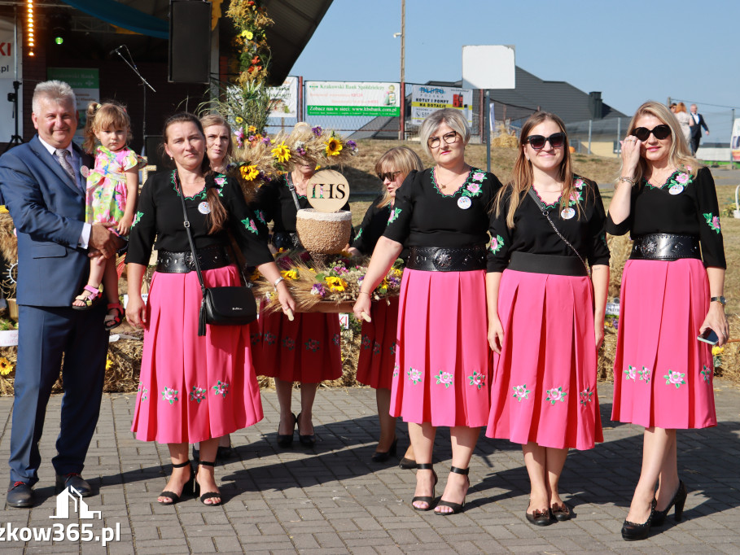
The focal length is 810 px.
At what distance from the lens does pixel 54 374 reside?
166 inches

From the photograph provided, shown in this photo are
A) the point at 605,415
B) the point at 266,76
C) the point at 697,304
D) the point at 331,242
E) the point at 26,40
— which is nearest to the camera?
the point at 697,304

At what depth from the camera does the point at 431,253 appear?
13.9ft

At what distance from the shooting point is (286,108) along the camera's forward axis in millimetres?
11664

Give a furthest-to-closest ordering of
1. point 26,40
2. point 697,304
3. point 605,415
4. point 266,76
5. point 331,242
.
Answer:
point 26,40 → point 266,76 → point 605,415 → point 331,242 → point 697,304

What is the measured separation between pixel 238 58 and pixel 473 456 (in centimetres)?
913

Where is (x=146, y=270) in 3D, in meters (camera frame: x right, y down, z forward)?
(-1.29, -0.04, 4.69)

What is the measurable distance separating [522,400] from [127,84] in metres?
16.4

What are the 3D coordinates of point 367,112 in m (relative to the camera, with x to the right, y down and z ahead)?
(-0.07, -4.76, 23.52)

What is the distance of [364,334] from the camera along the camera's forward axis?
5.22 m

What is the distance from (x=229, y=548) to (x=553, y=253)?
2.02 meters

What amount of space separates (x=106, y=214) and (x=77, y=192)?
0.52m

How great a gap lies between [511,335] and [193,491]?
1.88 metres

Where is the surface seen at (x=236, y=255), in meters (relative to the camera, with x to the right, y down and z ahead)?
(-0.75, -0.12, 4.55)

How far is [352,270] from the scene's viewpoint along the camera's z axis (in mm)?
4632

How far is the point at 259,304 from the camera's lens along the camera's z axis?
15.4ft

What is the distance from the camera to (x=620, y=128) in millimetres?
31315

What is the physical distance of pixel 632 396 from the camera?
3.90 metres

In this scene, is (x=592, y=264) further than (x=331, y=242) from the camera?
No

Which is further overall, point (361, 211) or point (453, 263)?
point (361, 211)

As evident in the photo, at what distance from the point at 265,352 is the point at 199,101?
38.7 feet

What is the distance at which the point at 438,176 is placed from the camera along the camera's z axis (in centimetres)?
431

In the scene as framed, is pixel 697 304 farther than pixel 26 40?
No
